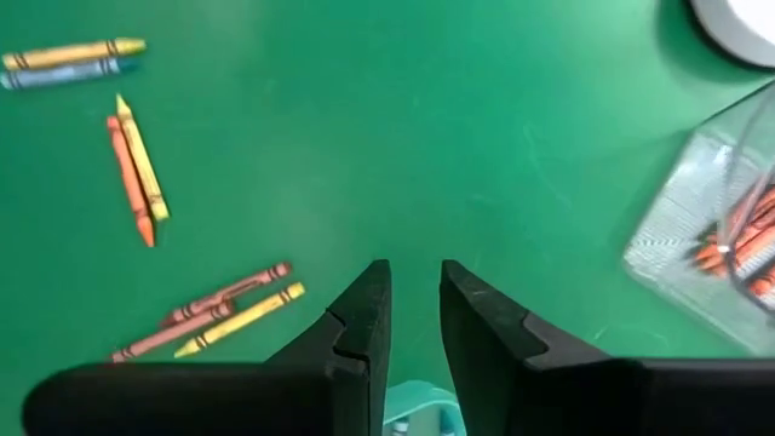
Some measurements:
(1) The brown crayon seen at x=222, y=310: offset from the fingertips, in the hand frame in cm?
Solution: left 11.6, then down 9.2, then forward 12.1
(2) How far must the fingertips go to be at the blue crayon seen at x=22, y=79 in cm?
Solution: 32.9
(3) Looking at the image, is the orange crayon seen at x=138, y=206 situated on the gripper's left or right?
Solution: left
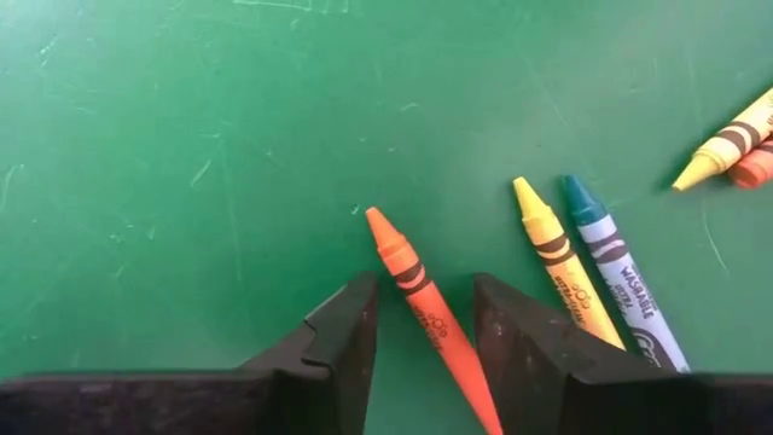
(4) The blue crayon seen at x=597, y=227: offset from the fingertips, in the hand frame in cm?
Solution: right 4.3, then up 2.0, then back 0.3
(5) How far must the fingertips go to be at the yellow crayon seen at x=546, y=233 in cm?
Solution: 3.5
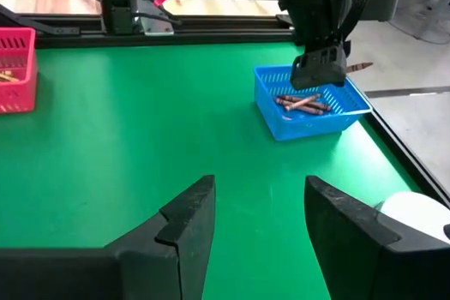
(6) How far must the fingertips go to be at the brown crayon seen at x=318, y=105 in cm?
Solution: 37.6
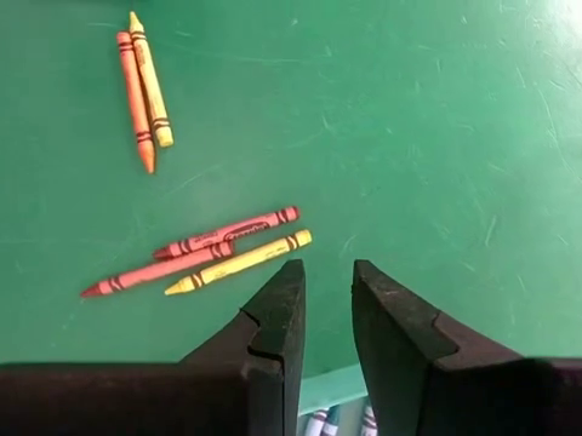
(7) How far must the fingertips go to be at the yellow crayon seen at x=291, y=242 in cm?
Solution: 13.0
